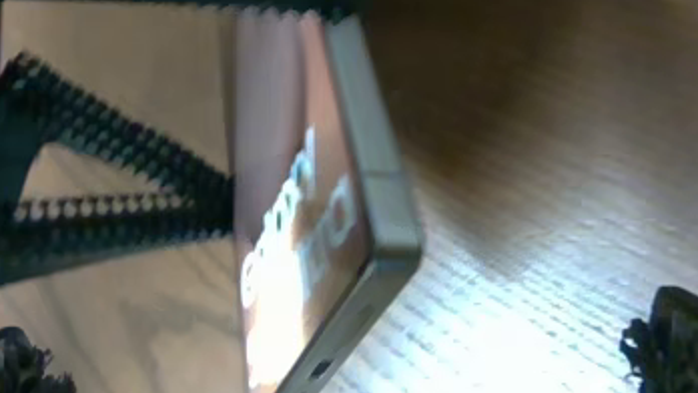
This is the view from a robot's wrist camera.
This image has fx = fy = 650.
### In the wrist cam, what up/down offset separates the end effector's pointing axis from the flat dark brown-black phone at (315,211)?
9mm up.

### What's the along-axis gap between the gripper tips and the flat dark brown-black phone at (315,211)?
~27mm.

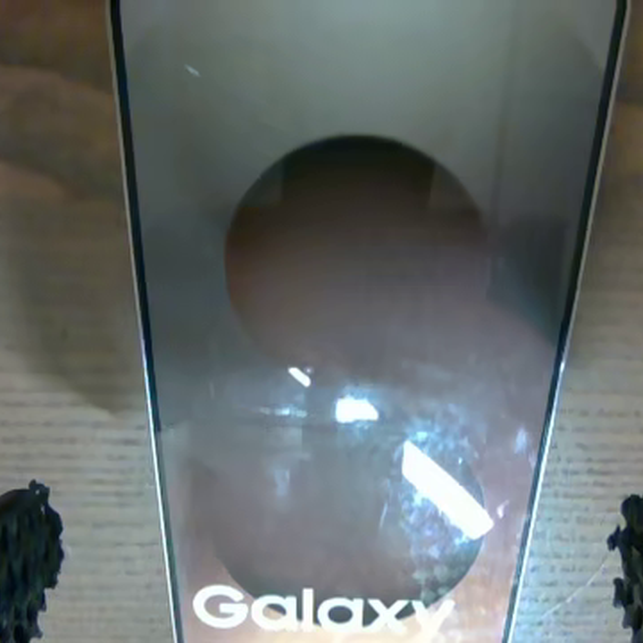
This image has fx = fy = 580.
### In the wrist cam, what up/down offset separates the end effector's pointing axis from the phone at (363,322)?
27mm up.

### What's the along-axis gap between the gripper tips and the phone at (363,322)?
~22mm.

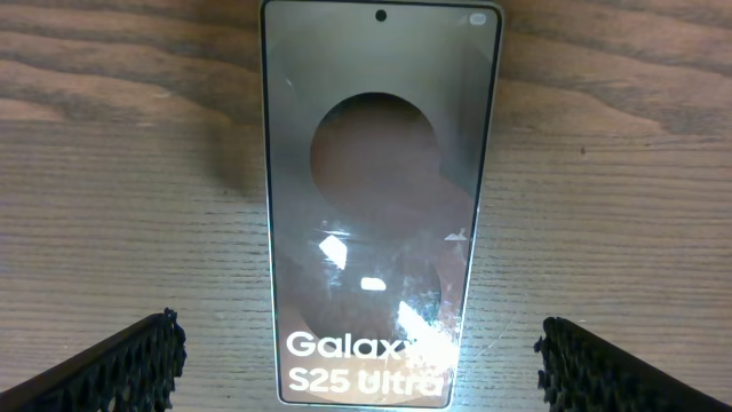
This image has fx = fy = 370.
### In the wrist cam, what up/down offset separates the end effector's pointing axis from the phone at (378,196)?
16mm up.

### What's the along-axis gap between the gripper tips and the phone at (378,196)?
~51mm.

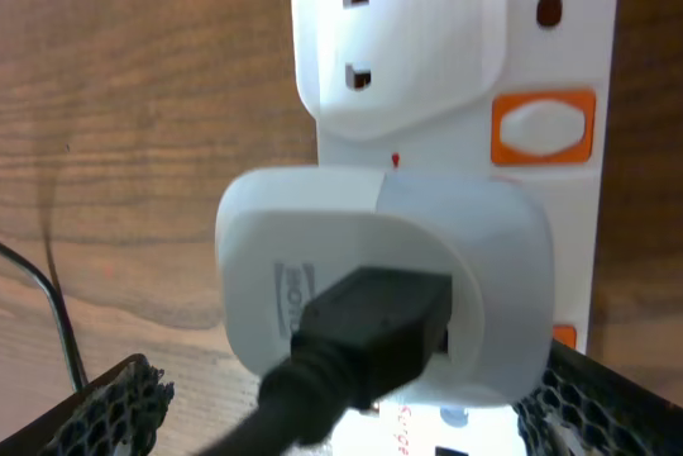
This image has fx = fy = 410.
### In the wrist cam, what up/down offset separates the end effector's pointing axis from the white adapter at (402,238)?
41mm up.

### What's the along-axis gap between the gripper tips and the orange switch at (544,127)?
~18mm.

